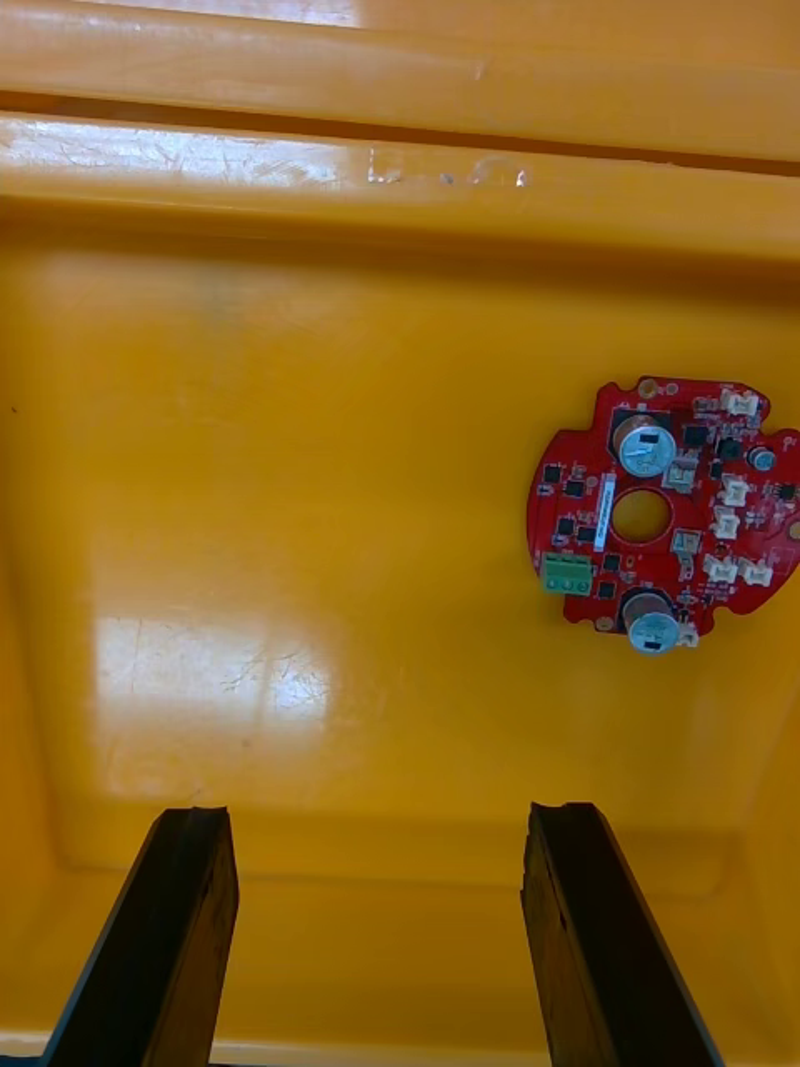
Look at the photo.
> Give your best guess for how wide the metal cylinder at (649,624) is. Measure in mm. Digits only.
15
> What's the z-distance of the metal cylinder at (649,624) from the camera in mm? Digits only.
216
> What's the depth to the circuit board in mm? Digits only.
209
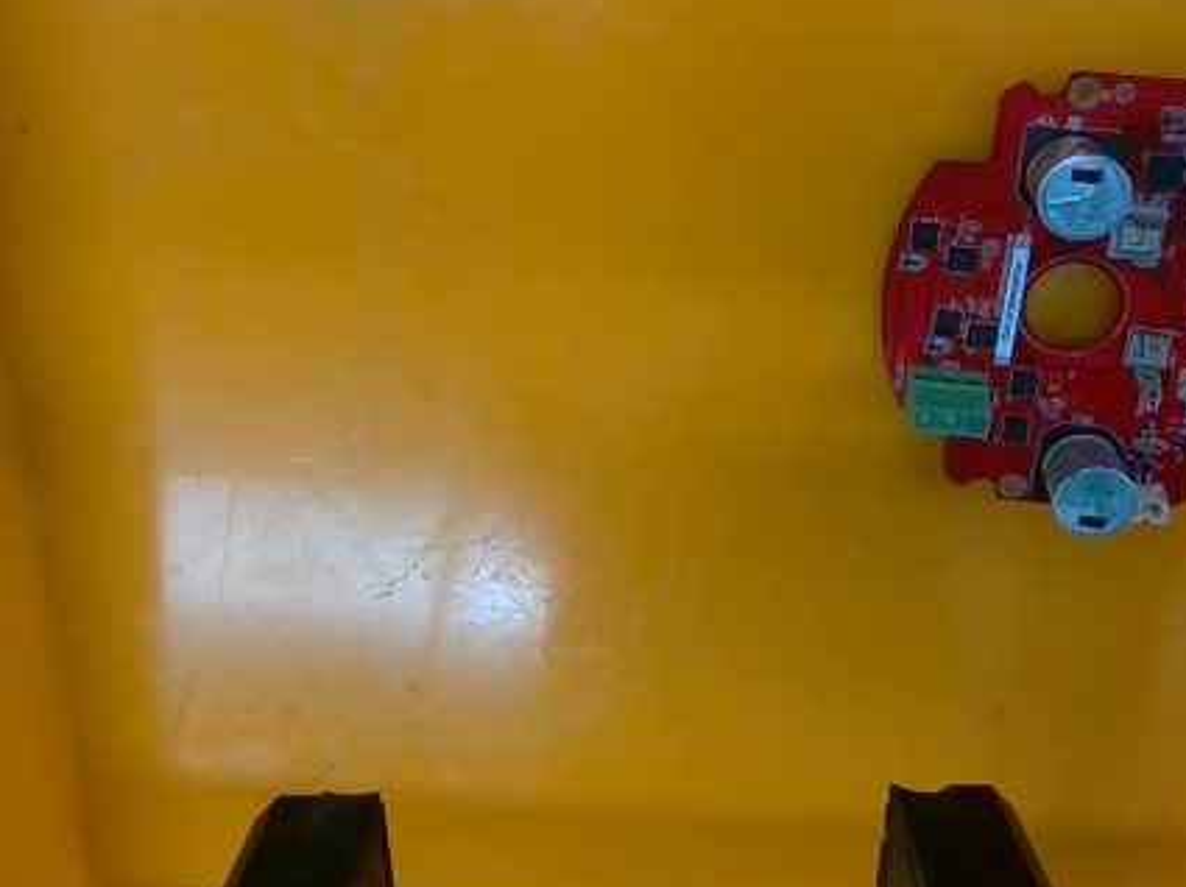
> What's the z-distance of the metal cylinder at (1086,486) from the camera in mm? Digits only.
218
